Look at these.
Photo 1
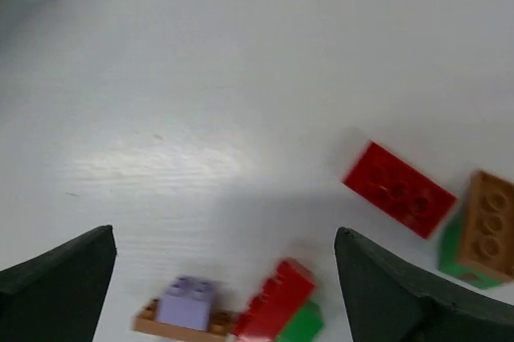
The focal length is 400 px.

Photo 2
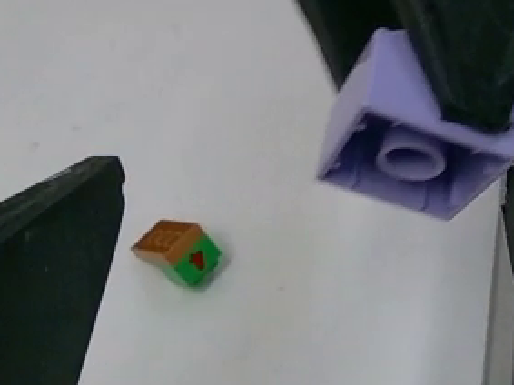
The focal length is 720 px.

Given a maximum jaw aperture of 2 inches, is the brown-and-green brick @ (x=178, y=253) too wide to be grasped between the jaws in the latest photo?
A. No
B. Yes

A

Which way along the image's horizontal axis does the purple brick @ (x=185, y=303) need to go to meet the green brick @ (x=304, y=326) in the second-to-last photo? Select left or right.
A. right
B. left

A

